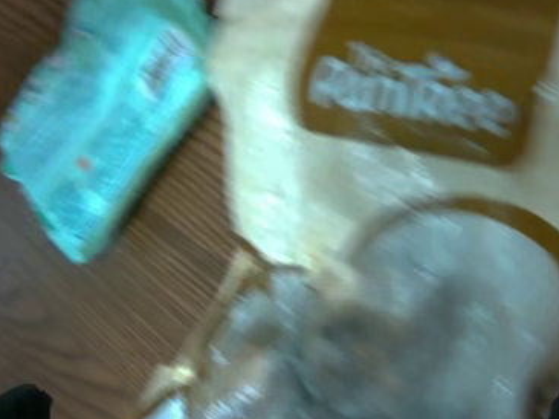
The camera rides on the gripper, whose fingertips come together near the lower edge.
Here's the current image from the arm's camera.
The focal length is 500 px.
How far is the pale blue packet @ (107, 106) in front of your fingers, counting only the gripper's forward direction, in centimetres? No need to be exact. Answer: About 14 cm along the axis.
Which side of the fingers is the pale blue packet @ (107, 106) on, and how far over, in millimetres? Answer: 86 mm left, roughly.
